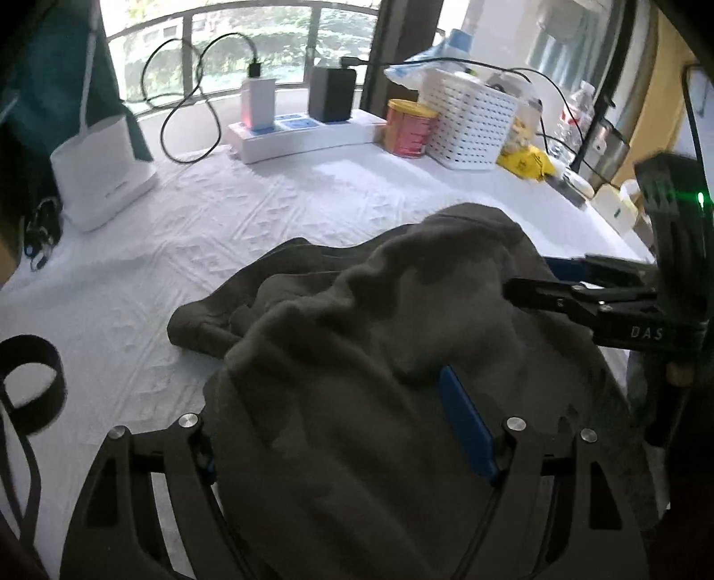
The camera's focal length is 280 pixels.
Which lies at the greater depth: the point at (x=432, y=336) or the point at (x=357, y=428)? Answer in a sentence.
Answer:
The point at (x=432, y=336) is more distant.
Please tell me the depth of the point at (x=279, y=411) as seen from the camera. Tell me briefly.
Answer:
Somewhere near 3.4 inches.
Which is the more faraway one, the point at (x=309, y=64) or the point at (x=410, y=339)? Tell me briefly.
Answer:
The point at (x=309, y=64).
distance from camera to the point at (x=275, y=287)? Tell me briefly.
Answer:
5.0 inches from the camera.
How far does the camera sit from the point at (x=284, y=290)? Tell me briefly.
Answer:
About 4.9 inches.
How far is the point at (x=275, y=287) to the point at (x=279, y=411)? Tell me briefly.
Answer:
Roughly 2.4 inches in a straight line.
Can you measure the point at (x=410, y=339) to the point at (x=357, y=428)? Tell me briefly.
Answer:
roughly 1.8 inches
